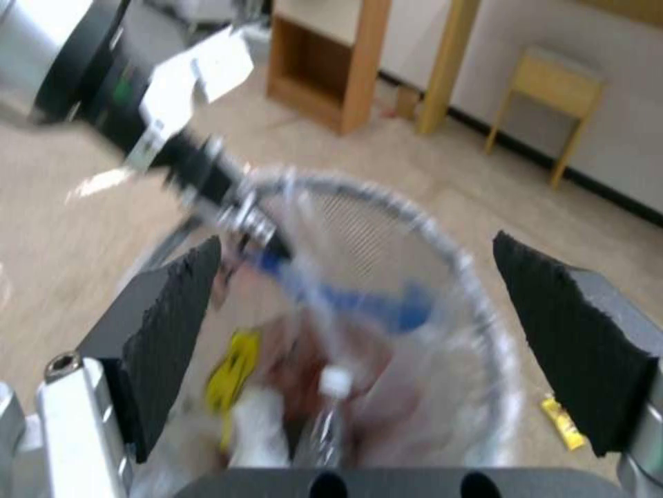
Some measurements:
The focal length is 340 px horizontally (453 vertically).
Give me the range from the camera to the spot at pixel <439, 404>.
23.8cm
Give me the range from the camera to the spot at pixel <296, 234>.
30.6cm
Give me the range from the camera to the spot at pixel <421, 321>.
28.5cm
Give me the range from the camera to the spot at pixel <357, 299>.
32.1cm
